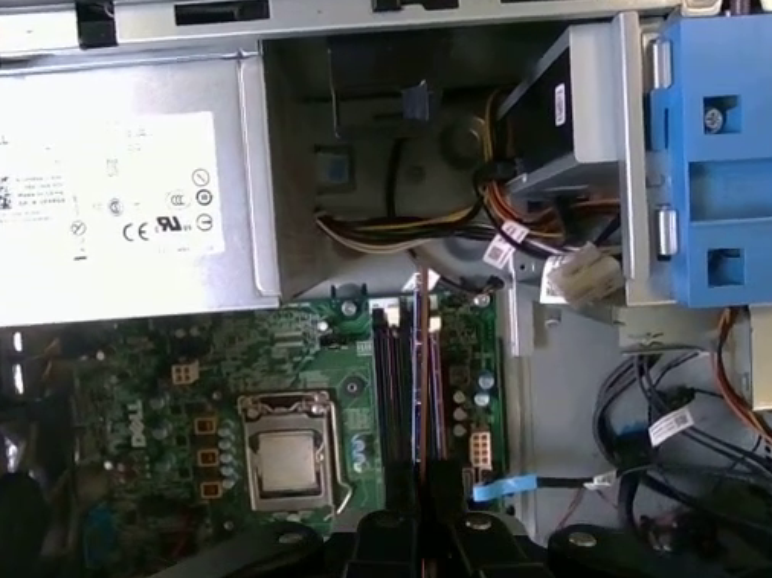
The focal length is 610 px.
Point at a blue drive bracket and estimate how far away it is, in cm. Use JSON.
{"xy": [739, 153], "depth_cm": 16.9}
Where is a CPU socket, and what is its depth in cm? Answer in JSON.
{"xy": [289, 461], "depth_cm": 33.1}
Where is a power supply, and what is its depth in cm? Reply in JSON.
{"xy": [67, 191], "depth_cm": 18.3}
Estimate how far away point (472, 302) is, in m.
0.329
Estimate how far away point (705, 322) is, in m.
0.285
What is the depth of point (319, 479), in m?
0.332
